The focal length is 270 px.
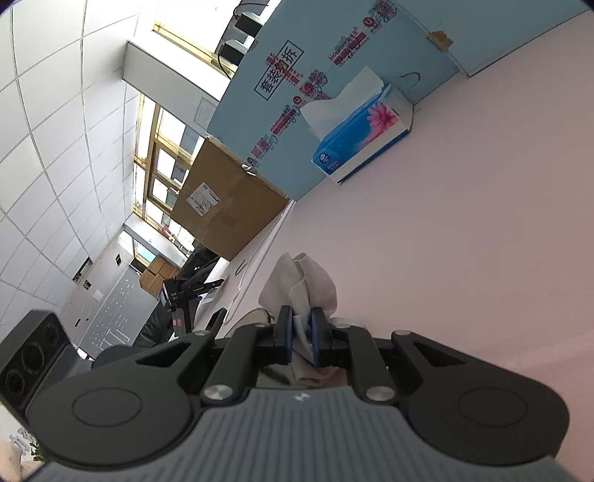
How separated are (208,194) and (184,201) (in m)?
0.122

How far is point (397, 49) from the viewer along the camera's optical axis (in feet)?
1.044

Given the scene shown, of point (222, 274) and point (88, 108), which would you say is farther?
point (88, 108)

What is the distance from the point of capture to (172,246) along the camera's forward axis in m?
5.227

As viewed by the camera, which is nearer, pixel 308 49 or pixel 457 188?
pixel 457 188

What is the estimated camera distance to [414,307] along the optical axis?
146 mm

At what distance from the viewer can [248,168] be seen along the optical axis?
69.7 centimetres

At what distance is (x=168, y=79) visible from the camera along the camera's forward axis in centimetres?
190.0

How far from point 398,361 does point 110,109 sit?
333.6cm

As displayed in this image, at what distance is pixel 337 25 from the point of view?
0.322 meters

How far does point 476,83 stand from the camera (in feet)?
0.769

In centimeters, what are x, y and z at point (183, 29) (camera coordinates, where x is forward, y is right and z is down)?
(217.8, -130.1, -244.4)

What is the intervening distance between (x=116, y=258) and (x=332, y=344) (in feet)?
19.475

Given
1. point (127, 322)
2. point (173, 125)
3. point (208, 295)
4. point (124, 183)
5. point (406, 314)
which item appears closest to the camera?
point (406, 314)

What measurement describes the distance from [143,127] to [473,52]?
393.8 cm

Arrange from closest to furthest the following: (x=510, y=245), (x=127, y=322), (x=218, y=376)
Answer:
(x=218, y=376), (x=510, y=245), (x=127, y=322)

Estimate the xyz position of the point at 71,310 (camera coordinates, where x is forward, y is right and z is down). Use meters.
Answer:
(3.823, -4.315, 1.215)

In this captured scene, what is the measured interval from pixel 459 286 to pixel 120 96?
334.5cm

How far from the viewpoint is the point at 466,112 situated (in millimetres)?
222

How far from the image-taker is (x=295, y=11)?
0.323m

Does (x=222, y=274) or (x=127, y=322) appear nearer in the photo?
(x=222, y=274)

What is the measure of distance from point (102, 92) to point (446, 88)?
2.942 meters

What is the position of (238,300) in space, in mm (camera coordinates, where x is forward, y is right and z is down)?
(517, -117, 104)
